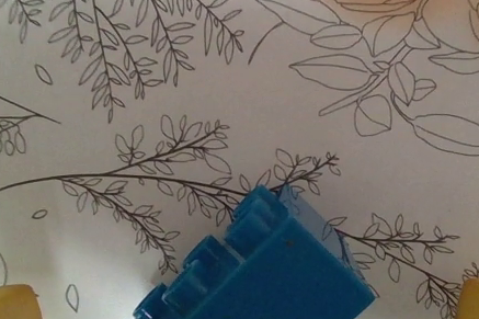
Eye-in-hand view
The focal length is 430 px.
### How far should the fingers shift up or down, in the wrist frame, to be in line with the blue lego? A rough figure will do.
Go 20mm up.

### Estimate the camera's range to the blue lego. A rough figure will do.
That's 69mm.

